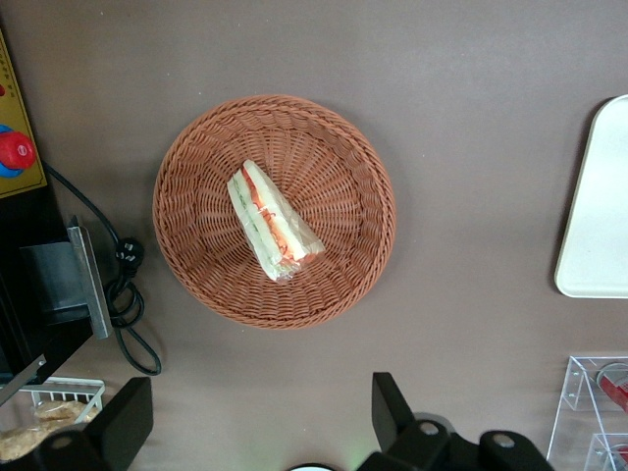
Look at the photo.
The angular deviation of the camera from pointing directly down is 19°.
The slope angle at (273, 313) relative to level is 57°.
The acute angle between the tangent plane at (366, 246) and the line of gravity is 30°.
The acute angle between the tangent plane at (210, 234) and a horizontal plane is 3°.
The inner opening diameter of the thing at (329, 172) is 0.272 m.
